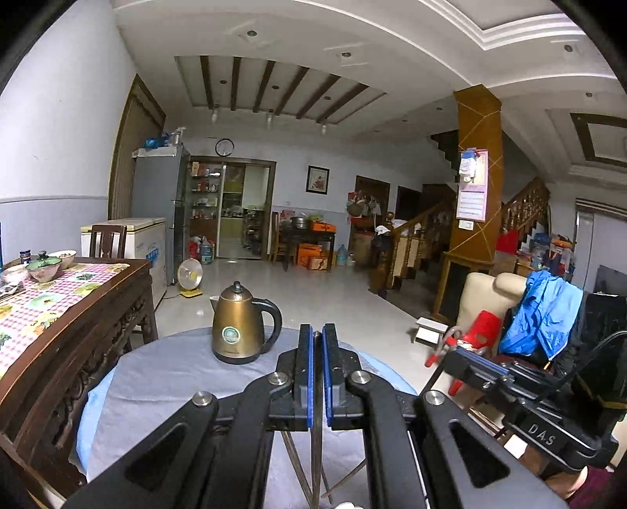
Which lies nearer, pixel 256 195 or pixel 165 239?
pixel 165 239

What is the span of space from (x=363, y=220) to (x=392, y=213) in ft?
6.101

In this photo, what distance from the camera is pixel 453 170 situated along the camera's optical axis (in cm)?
463.6

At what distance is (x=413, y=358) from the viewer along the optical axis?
179.4 centimetres

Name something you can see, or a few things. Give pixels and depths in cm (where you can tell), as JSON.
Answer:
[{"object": "grey cloth", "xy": [168, 372], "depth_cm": 53.1}, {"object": "red stool", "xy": [482, 325], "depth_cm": 147.0}, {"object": "checked cloth", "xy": [58, 313]}, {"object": "blue jacket", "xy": [544, 317]}, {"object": "bronze electric kettle", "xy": [243, 325], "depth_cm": 63.6}, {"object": "thin brown stick-like utensil", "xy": [315, 450]}]

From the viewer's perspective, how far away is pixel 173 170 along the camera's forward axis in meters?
2.389

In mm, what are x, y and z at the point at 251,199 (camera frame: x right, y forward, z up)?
(-1288, 4812, 1463)

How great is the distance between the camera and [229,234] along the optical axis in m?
4.853

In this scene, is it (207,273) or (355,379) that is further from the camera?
(207,273)

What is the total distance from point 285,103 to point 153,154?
2080mm

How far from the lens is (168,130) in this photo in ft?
10.166

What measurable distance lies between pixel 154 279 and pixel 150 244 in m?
0.377

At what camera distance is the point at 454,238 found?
6.824 ft

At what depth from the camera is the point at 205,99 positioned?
281.7cm

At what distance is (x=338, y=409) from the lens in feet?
0.216

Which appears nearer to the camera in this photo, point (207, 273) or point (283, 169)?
point (207, 273)

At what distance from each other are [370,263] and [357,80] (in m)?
3.472

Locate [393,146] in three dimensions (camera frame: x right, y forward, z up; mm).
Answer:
(1907, 4955, 2915)
